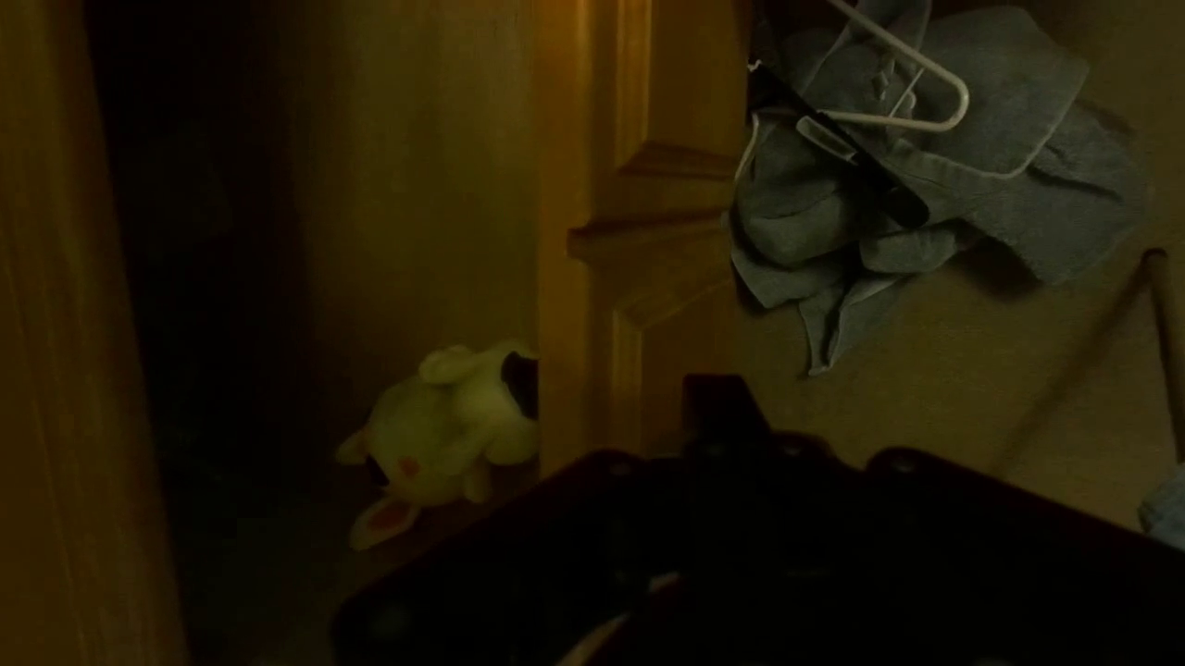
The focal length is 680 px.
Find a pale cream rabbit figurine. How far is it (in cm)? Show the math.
Pixel: (450, 426)
Edge pixels: (413, 376), (461, 497)
Size in the image = √((461 − 413)² + (497 − 376)²) = 130 px
True size ≈ 5.6 cm
Depth = focal length × true size / size in the image = 680 × 5.6 / 130 = 29.3 cm
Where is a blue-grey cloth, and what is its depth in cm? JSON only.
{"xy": [1026, 178], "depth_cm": 60.9}
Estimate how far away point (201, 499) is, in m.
0.369
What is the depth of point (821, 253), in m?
0.715
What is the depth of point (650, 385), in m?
0.183
